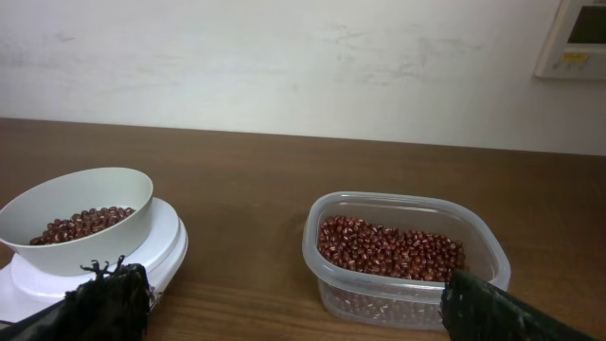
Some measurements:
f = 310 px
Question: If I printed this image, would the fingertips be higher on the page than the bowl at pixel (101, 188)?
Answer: no

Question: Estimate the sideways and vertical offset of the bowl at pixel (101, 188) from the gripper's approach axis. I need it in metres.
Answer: 0.213m left, 0.081m down

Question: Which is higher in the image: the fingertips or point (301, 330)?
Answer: the fingertips

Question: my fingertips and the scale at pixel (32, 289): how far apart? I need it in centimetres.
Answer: 27.8cm

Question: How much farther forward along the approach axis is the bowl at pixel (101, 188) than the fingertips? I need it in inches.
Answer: 8.5in

